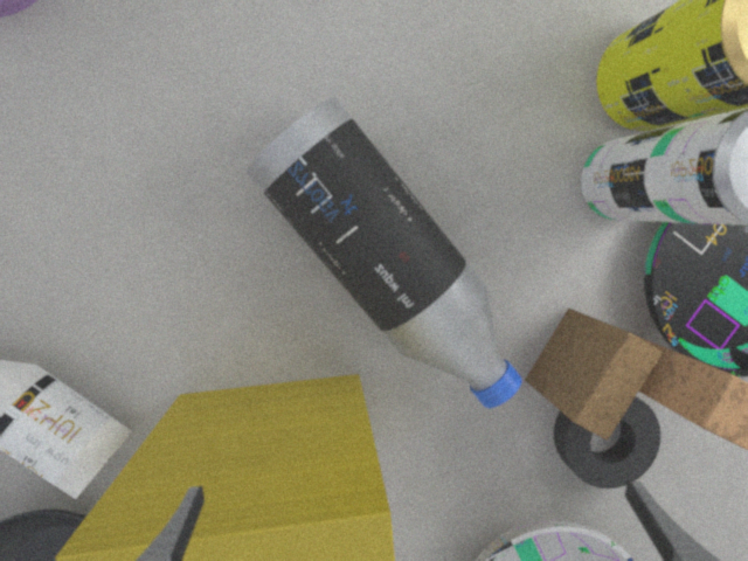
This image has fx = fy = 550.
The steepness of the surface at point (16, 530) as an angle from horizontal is 36°.
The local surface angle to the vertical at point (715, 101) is 0°.
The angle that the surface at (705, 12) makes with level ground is 90°.
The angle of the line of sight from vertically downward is 9°.
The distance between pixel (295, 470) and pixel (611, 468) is 24.5 cm.
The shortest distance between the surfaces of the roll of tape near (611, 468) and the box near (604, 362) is 1.1 cm.
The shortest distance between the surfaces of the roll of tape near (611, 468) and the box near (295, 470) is 13.3 cm.
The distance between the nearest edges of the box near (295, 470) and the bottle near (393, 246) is 3.2 cm.
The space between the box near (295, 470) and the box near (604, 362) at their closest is 11.4 cm.
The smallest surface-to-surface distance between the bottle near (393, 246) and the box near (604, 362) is 2.0 cm.
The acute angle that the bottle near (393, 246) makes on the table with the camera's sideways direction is 50°.
